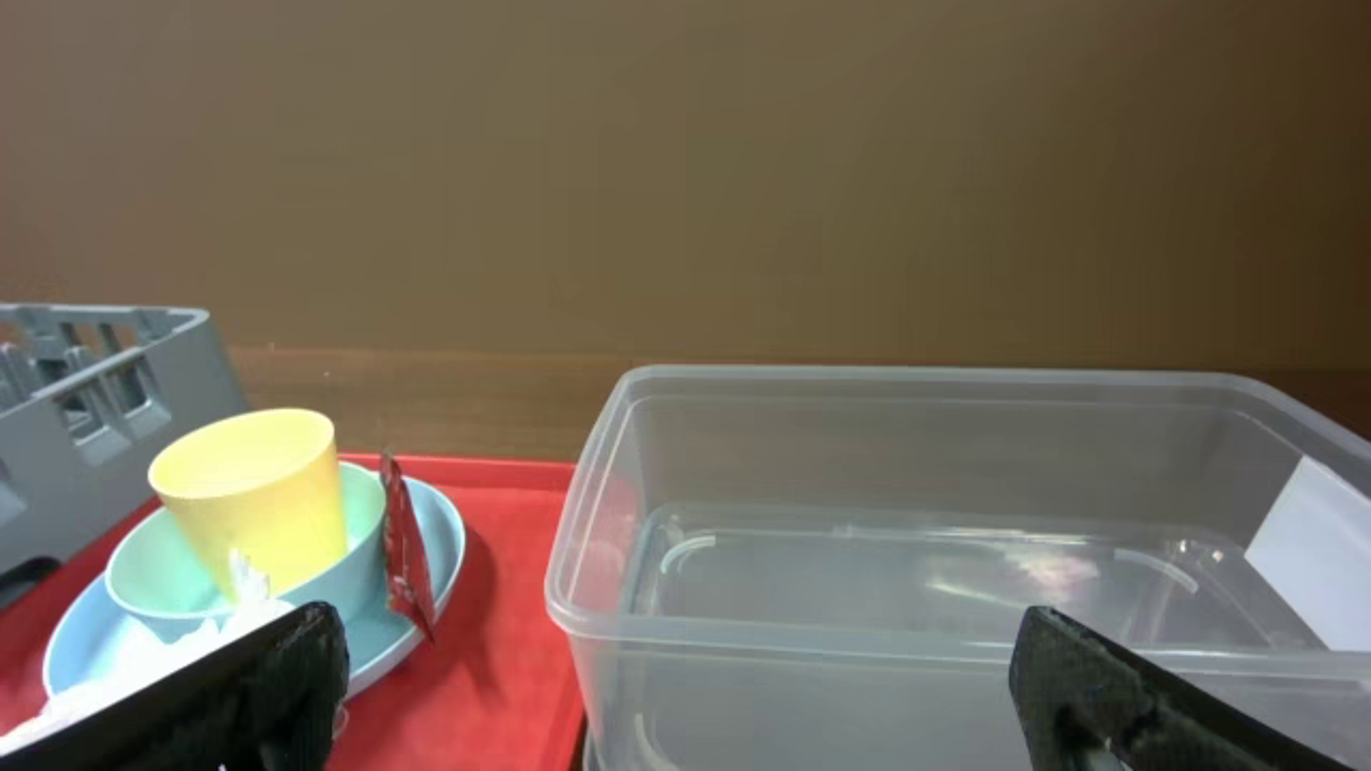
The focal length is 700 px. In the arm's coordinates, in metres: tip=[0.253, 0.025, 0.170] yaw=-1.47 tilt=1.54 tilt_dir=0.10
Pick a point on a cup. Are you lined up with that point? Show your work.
Cup: pixel (247, 497)
Going straight down, the gripper lands: below the image
Offset right in the image ≈ -0.182 m
Offset up in the image ≈ 0.165 m
Image right, in the arm's axes = (cos(yaw), sin(yaw)) = (cos(-1.47), sin(-1.47)) = (0.101, -0.995)
Image up, in the arm's axes = (-sin(yaw), cos(yaw)) = (0.995, 0.101)
Move = offset right * image right + offset up * image up = -0.182 * (0.101, -0.995) + 0.165 * (0.995, 0.101) = (0.146, 0.198) m
Target = tip + move = (0.253, 0.025) + (0.146, 0.198) = (0.399, 0.223) m
Length of the move = sqrt(0.146^2 + 0.198^2) = 0.246 m
Lined up (within 0.02 m)? 0.246 >= 0.02, so no
